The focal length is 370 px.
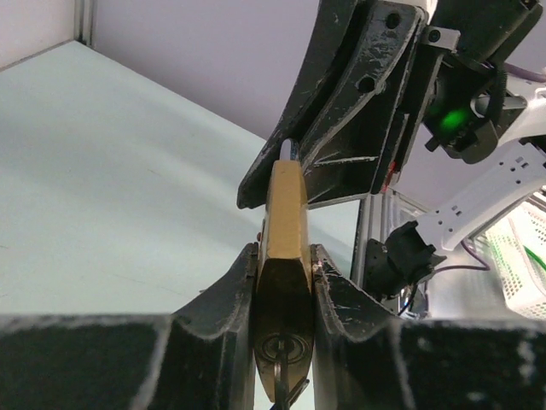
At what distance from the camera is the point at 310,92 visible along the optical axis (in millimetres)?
185

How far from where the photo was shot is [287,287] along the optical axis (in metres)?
0.096

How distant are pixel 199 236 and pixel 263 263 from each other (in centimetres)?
50.8

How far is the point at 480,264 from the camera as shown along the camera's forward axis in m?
0.844

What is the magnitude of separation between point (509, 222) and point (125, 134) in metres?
0.848

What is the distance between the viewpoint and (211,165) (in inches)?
27.86

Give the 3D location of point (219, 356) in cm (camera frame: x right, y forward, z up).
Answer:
(-0.9, 6.2, -2.5)

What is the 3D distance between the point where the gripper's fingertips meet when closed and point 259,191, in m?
0.036

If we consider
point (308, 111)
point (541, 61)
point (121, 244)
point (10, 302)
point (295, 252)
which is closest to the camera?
point (295, 252)

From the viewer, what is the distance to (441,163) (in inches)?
32.33

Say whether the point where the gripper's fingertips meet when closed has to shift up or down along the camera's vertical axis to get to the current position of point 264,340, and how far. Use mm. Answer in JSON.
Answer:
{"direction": "down", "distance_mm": 18}

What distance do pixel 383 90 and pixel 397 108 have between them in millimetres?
22

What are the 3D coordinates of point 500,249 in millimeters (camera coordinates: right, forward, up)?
(538, 836, -106)

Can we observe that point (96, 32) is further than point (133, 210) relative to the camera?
Yes

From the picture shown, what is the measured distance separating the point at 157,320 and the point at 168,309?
1.581 feet

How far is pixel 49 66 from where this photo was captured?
0.714m

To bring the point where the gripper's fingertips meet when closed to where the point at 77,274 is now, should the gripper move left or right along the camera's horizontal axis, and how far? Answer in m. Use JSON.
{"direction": "left", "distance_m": 0.253}

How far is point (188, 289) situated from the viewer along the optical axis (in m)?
0.521

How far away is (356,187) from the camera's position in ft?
0.700

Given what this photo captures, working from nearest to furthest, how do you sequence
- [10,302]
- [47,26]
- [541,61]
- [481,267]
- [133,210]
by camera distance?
[10,302]
[133,210]
[541,61]
[47,26]
[481,267]

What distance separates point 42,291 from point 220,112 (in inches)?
21.99

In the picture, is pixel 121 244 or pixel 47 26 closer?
pixel 121 244

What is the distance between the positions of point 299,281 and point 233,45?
768 mm

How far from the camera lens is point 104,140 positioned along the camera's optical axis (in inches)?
25.33

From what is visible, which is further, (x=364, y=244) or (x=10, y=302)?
(x=364, y=244)

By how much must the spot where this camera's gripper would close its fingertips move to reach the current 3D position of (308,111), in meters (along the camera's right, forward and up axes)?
(0.012, 0.034, 0.066)

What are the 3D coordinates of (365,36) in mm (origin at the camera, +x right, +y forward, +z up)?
(46, 179, 84)
